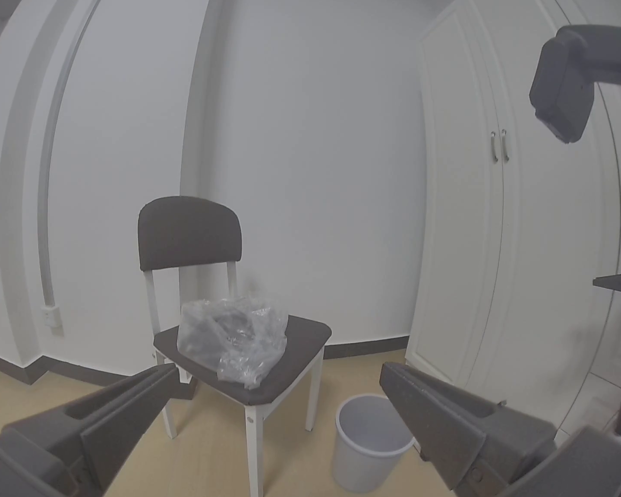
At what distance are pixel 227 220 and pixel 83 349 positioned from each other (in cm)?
86.4

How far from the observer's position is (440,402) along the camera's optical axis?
0.184 feet

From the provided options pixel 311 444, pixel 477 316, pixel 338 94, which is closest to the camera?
pixel 311 444

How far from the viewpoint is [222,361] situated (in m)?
0.333

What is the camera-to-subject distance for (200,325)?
0.410m

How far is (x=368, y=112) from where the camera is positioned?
1098 mm

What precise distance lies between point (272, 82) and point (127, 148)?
2.476ft

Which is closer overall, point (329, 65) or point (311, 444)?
point (311, 444)

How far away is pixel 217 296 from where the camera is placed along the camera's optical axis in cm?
98.7

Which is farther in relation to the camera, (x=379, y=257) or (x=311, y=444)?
(x=379, y=257)

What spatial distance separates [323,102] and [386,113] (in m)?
0.370

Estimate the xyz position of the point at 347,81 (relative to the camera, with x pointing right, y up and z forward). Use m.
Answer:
(0.223, 0.900, 1.047)

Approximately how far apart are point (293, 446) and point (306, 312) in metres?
0.630

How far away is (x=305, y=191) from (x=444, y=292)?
0.775 metres

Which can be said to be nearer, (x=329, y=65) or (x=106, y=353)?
(x=106, y=353)

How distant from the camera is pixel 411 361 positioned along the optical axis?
102.5cm

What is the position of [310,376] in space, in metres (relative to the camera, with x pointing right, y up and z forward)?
(0.012, -0.636, 1.015)

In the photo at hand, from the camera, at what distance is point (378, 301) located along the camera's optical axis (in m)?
1.236

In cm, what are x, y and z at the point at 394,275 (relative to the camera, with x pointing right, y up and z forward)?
(48.1, -15.1, 124.3)

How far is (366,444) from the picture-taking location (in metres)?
0.592

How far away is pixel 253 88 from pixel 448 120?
2.993 ft

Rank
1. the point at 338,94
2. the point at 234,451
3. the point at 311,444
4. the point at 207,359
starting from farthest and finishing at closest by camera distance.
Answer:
1. the point at 338,94
2. the point at 311,444
3. the point at 234,451
4. the point at 207,359

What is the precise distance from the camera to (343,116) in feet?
3.492
